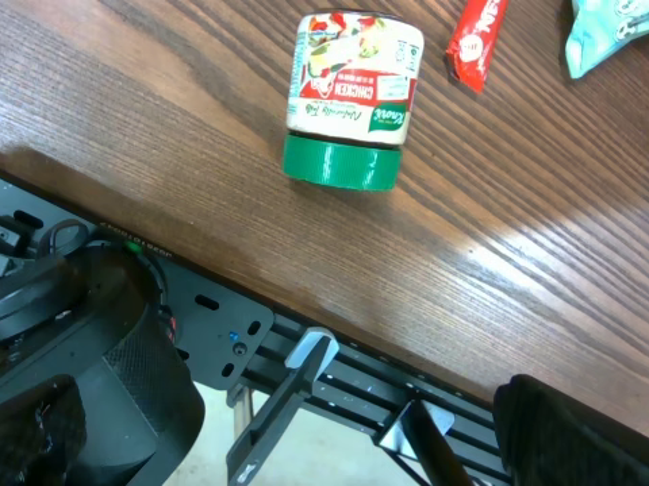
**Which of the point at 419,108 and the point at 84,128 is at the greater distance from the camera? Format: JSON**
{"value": "point at 419,108"}

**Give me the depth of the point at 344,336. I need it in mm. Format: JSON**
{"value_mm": 319}

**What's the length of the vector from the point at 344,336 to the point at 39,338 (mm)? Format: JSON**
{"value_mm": 217}

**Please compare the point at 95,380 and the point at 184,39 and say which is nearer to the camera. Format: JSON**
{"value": "point at 95,380"}

